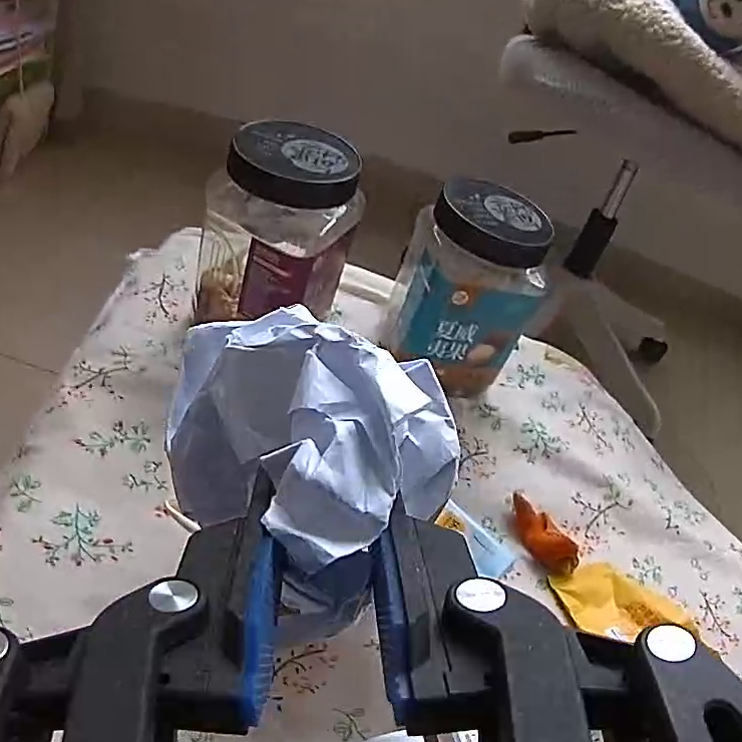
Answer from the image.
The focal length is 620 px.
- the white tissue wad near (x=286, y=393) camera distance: 0.117 m
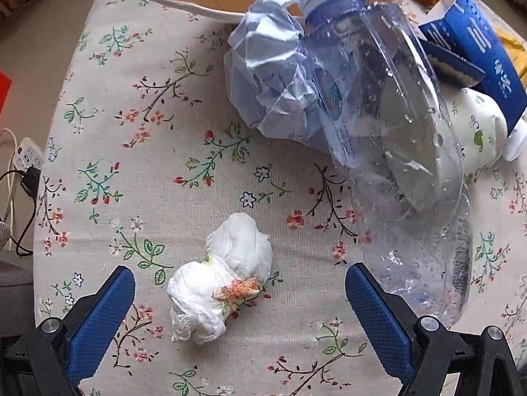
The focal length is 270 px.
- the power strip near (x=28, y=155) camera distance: 0.441 m
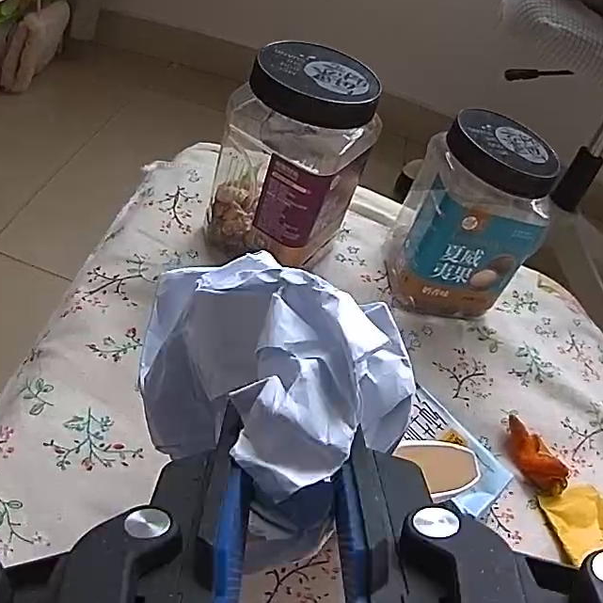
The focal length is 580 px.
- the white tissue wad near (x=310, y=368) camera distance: 0.107 m
